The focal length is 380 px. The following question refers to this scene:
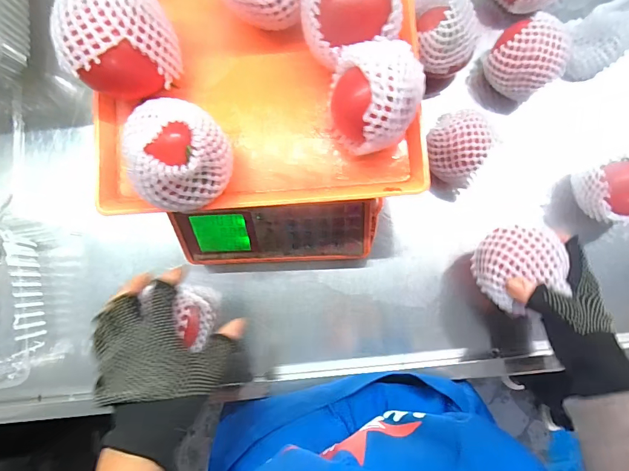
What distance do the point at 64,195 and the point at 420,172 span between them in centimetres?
44.8

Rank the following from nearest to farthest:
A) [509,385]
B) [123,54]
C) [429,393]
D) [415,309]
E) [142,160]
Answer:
[142,160] < [123,54] < [429,393] < [415,309] < [509,385]

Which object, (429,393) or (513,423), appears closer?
(429,393)

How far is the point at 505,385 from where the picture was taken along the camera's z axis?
3.941 ft

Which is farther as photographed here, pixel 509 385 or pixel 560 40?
pixel 509 385

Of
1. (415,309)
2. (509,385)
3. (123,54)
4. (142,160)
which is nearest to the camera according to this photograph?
(142,160)

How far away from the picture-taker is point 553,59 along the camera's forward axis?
15.56 inches

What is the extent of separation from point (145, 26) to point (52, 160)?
286mm

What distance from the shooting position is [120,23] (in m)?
0.298

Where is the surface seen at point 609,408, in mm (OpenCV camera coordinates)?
(248, 145, 302)

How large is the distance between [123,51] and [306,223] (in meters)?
0.212

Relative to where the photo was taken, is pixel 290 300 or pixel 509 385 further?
pixel 509 385

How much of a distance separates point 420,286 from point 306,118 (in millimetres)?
238

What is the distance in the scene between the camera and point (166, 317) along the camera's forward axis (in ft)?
1.119

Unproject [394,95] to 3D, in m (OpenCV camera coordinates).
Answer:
(0.059, -0.102, 0.274)

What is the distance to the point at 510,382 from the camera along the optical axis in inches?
45.73

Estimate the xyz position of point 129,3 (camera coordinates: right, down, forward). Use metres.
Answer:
(-0.139, -0.176, 0.298)

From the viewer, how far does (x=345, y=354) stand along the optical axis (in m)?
0.456

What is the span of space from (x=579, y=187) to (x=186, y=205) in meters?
0.421

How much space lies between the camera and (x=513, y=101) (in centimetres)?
45.2

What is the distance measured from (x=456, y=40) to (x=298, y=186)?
234 mm

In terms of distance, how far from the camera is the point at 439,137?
0.406 metres

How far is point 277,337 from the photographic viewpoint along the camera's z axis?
46.2cm
